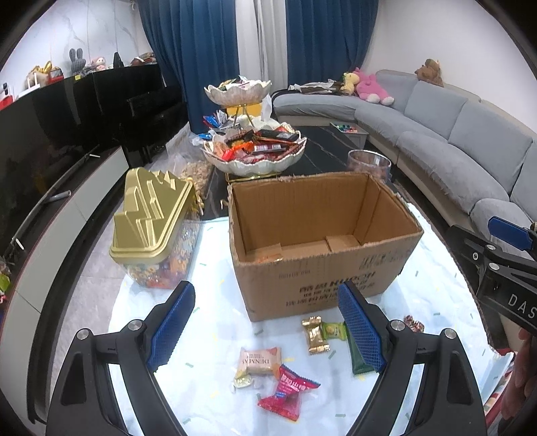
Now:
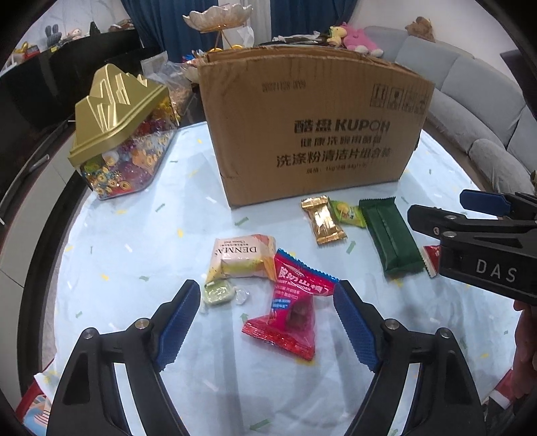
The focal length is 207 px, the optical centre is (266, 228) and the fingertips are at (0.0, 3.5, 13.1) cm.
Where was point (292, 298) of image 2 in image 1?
[287, 393]
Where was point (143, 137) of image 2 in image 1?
[177, 246]
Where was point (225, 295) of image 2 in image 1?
[248, 383]
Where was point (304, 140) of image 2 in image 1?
[306, 294]
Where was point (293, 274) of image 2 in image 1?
[289, 378]
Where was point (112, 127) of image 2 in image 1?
[153, 246]
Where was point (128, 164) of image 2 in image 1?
[166, 270]
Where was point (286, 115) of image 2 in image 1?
[294, 286]
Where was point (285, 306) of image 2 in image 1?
[283, 396]
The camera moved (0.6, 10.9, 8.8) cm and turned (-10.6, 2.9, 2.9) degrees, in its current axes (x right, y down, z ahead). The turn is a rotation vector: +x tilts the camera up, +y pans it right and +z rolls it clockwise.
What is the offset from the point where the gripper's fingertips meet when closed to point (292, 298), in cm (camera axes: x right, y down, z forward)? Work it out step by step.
Same point in image 1: (287, 393)
Lens distortion: too large to triangulate
Estimated depth ≈ 13.1 cm
Right of the camera ≈ 1.8 cm
Down from the camera ≈ 4.7 cm
Offset = (right, down, depth) − fingertips = (1.8, 4.7, 13.1) − (0.0, 3.5, 13.1) = (1.8, 1.2, 0.0) cm
If I closed now, would that point be between the fingertips? maybe
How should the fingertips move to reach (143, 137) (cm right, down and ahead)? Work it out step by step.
Same point in image 1: (177, 246)
Lens distortion: too large to triangulate
Estimated depth ≈ 23.6 cm
Right of the camera ≈ -17.4 cm
Down from the camera ≈ -12.9 cm
Offset = (right, down, depth) − fingertips = (-17.4, -12.9, 23.6) − (0.0, 3.5, 13.1) = (-17.4, -16.4, 10.5) cm
If I closed now, would that point be between the fingertips? no
